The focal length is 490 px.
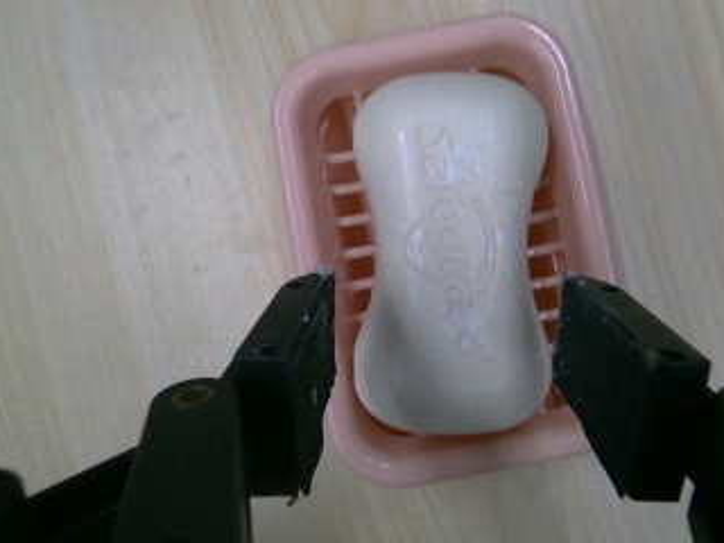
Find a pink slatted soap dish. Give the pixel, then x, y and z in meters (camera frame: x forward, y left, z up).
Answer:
(306,116), at (0.136, 0.015, 0.042)

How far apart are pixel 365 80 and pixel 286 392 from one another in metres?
0.097

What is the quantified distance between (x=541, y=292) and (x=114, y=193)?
0.146 metres

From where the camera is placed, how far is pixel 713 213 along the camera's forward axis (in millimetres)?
154

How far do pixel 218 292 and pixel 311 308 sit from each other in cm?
9.4

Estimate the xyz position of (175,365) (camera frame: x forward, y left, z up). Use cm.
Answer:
(17.0, 6.2, -3.2)

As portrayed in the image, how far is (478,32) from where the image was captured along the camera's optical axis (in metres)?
0.131

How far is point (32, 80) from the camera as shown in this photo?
178 mm

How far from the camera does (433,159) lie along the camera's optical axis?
0.376 feet

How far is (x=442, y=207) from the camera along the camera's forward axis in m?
0.114

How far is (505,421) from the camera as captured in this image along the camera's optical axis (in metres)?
0.116

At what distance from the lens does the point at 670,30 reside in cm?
15.7

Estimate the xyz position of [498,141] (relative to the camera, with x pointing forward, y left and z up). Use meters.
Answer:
(0.114, -0.032, 0.031)

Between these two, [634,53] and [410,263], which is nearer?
[410,263]

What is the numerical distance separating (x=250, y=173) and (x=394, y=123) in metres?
0.069

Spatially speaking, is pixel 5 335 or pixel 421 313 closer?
pixel 421 313

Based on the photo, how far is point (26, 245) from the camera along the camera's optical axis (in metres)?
0.177
